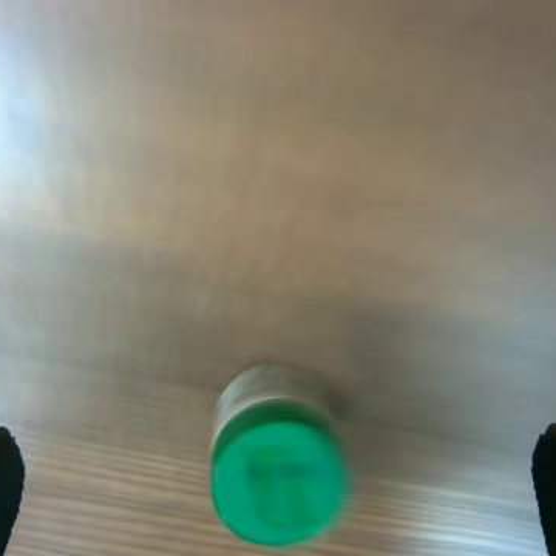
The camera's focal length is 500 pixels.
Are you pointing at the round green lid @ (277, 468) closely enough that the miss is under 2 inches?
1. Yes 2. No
2.
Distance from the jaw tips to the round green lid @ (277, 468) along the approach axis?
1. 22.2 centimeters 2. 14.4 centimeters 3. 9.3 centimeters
3.
